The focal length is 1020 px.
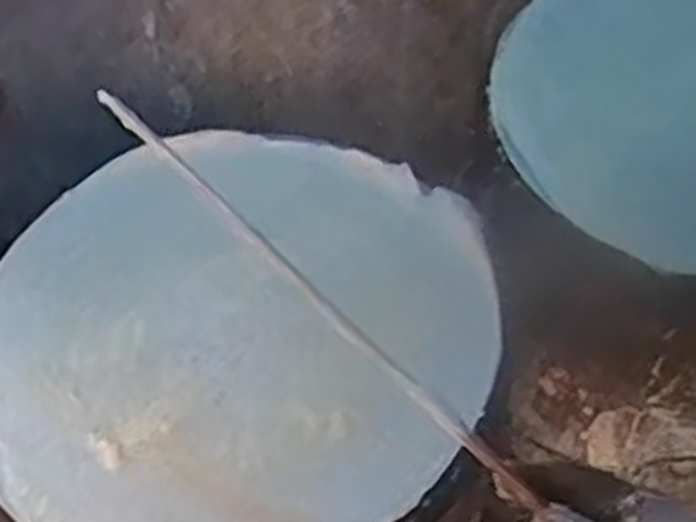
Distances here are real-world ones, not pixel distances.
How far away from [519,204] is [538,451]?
15.19 inches

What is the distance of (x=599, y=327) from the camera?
0.863 metres

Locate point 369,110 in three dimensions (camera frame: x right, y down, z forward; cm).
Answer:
(3.4, -22.8, 156.5)

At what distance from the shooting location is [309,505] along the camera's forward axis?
0.654 m

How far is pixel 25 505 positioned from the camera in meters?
0.674

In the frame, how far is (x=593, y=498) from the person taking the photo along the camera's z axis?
1.614 feet

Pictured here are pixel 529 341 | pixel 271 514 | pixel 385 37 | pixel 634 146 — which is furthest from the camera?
pixel 385 37

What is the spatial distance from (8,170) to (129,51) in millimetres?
273

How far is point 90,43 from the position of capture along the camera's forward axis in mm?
1415

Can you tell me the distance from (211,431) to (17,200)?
3.139 ft

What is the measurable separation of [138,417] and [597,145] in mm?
417

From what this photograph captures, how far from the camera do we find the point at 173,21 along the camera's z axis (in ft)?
4.555

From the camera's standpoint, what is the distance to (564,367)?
3.097 feet

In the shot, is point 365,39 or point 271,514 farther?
point 365,39

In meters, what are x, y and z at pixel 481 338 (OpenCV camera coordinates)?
(0.094, 0.054, 0.711)

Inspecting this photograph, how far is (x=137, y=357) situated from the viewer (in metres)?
0.727

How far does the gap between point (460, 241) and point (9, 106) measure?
913mm

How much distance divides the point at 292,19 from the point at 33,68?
352mm

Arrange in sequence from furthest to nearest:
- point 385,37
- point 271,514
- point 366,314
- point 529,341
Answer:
point 385,37
point 529,341
point 366,314
point 271,514

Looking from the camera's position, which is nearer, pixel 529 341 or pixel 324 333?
pixel 324 333

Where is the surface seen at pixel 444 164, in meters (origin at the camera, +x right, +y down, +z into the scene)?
(0.154, -0.151, 1.611)

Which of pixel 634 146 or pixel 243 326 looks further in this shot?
pixel 634 146

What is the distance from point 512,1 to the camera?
134.7cm
